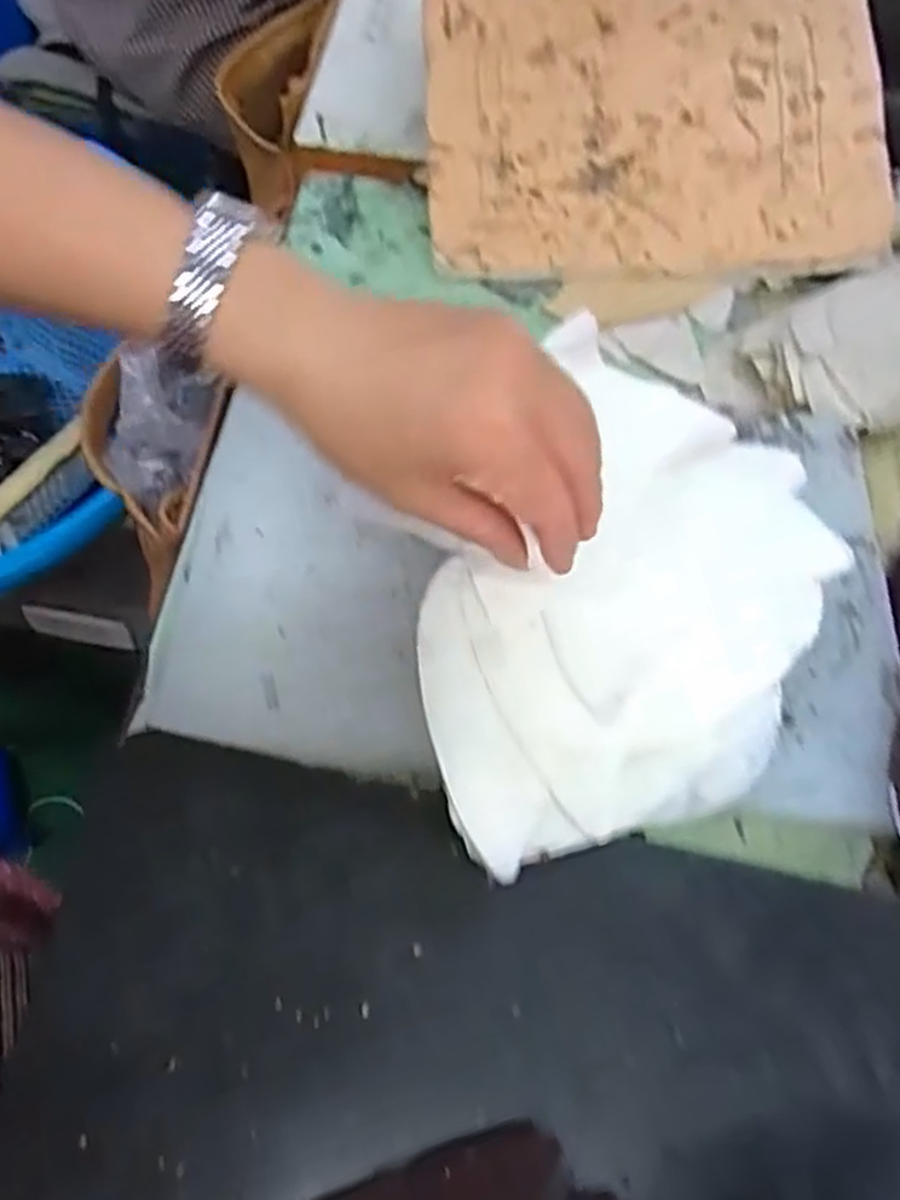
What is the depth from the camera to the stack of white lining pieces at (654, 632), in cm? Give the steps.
Edges: (795, 453), (472, 860)
Actual span across the line of sight ≈ 20.4 cm
Span in the image = √((795 - 472)² + (860 - 453)²) = 520 px
Focal length ≈ 850 px
Depth = focal length · actual span / span in the image = 850 · 20.4 / 520 = 33.3 cm
